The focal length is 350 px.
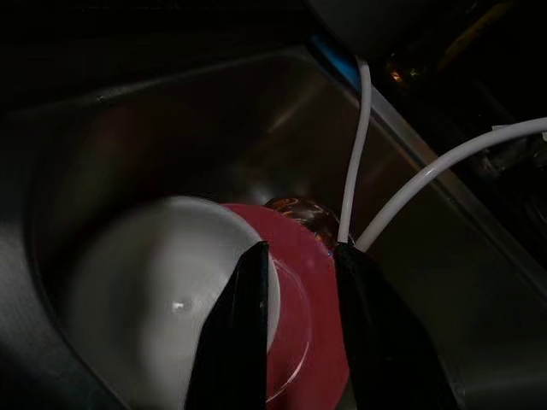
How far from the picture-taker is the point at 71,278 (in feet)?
0.668

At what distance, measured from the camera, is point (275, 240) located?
12.99 inches

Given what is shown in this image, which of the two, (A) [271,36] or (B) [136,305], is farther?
(A) [271,36]

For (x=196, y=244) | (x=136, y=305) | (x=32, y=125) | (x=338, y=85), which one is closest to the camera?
(x=32, y=125)

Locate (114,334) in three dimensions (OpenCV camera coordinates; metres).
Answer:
(-0.100, 0.085, 0.215)

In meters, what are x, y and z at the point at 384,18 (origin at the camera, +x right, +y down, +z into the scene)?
(0.104, -0.172, 0.322)

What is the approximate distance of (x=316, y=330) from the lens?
30.8 centimetres

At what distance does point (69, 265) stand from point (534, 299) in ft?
1.471

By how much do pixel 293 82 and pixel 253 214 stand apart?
5.45 inches

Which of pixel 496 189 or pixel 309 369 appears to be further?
pixel 496 189

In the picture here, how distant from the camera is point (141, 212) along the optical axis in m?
0.244

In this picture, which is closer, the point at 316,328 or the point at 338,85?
the point at 316,328

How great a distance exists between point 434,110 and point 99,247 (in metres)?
0.391

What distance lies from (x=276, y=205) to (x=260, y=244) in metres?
0.297

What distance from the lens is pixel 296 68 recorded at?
33.6 cm

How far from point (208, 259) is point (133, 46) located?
6.39 inches

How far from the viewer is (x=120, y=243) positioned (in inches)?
9.09

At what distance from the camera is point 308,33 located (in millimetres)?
355

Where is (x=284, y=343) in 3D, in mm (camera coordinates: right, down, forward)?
(9, 125, 296)

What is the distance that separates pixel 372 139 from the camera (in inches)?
14.80

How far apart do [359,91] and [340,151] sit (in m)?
0.066

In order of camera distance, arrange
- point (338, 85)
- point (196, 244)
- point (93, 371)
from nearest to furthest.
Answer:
point (93, 371) < point (196, 244) < point (338, 85)

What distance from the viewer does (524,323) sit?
38.2cm
